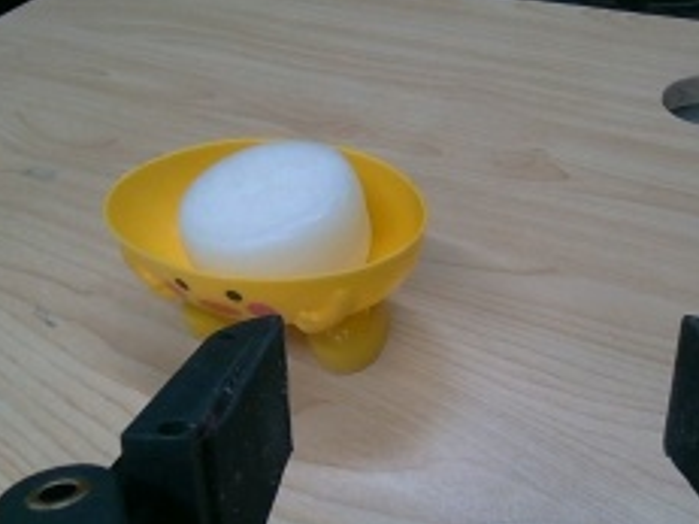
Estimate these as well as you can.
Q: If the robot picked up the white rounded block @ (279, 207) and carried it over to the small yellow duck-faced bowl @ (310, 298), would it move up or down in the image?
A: down
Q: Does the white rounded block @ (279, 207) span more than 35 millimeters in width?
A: Yes
